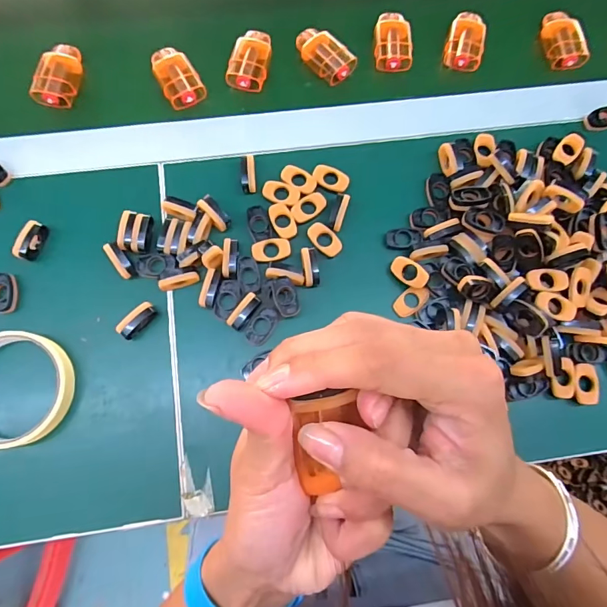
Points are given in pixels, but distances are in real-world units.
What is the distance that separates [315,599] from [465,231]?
33.1cm

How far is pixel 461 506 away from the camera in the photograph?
153 mm

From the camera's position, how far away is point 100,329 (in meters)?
0.354

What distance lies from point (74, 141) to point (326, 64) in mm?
243

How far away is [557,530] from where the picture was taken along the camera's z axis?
228 millimetres

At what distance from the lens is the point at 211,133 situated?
0.406 m

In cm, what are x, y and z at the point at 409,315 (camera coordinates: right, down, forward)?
(9.0, 1.0, 36.7)

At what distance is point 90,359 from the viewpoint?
349 millimetres

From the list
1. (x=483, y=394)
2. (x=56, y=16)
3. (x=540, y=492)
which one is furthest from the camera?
(x=56, y=16)

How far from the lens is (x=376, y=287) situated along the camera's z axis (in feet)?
1.227

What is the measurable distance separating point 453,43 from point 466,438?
0.415 m

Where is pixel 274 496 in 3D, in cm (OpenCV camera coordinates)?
(-1.1, 7.6, 17.0)

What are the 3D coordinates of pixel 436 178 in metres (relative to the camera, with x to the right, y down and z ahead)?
(0.120, -0.112, 0.389)

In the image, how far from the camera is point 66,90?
405mm

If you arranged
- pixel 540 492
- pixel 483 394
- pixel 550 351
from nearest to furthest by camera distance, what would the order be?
pixel 483 394, pixel 540 492, pixel 550 351

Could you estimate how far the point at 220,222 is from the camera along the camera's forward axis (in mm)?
369

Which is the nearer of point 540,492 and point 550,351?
point 540,492

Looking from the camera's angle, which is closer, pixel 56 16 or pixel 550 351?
pixel 550 351

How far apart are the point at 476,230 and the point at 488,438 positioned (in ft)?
0.835

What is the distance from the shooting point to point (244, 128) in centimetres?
40.8

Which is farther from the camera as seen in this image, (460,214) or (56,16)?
(56,16)

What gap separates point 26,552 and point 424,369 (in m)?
1.159

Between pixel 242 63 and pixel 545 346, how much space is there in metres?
0.370
